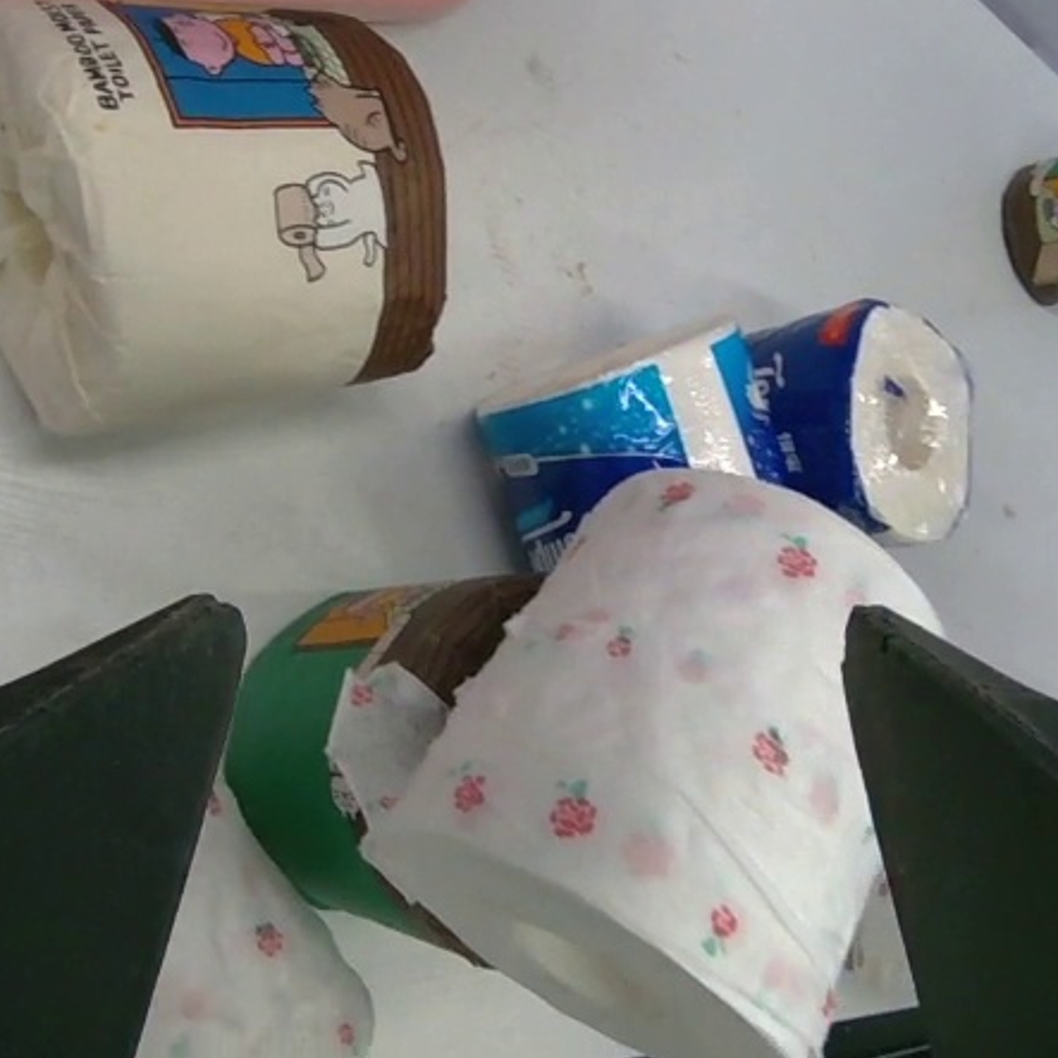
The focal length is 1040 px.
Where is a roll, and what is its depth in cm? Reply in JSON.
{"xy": [194, 170], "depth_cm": 26.0}
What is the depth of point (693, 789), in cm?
21.0
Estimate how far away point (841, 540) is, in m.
0.251
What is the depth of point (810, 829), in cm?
21.9
